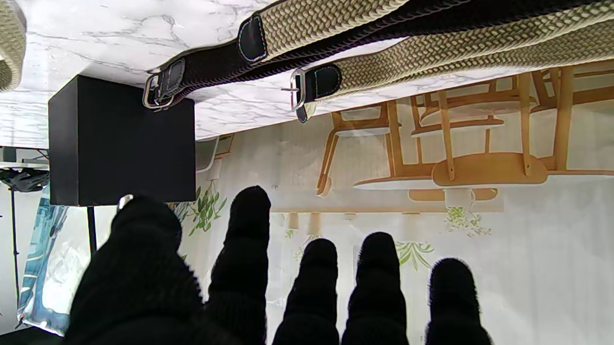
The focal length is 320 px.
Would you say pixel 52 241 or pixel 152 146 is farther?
pixel 52 241

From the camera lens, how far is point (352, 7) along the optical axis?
188 mm

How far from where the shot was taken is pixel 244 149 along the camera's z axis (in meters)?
0.874

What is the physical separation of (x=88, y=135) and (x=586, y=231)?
71.2 cm

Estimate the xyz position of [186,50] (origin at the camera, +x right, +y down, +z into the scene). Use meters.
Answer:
(-0.113, -0.114, 0.298)

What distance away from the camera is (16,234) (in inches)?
91.80

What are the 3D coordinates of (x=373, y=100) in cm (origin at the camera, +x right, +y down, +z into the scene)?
(9.8, -10.7, 48.1)

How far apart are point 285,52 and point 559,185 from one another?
53.9cm

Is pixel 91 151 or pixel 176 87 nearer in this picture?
pixel 176 87

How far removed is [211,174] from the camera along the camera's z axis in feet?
3.087

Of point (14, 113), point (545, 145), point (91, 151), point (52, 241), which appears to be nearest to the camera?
point (91, 151)

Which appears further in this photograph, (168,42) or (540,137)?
(540,137)

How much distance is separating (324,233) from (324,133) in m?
0.230

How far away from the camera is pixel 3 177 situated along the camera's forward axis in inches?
55.18

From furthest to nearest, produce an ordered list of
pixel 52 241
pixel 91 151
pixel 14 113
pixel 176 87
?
pixel 52 241 > pixel 14 113 > pixel 91 151 > pixel 176 87

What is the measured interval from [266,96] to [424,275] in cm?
42.8

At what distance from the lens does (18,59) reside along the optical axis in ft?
0.830

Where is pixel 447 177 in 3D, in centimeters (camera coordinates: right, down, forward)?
(26.3, 0.9, 60.7)

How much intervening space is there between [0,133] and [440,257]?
2.978 ft

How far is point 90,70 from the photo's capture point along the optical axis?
33.6 centimetres

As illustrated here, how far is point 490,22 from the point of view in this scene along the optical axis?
204mm

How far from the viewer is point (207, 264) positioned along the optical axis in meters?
0.848

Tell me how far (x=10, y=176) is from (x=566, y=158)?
1987 millimetres
